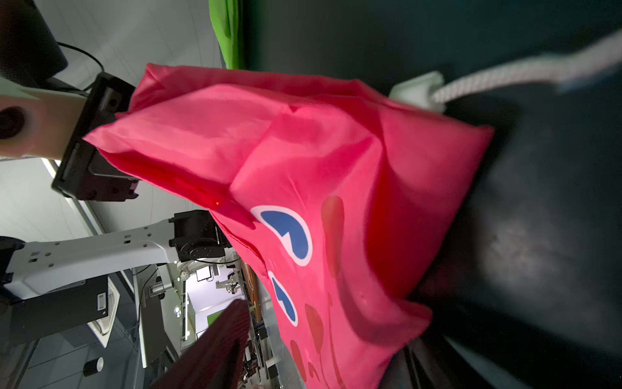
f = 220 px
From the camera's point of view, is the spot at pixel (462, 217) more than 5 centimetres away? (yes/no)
yes
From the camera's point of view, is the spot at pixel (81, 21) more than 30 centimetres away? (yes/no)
yes
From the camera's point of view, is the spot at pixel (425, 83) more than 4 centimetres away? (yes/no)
yes
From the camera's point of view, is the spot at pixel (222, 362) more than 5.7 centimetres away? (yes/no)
yes
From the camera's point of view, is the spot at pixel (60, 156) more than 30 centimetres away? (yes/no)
no
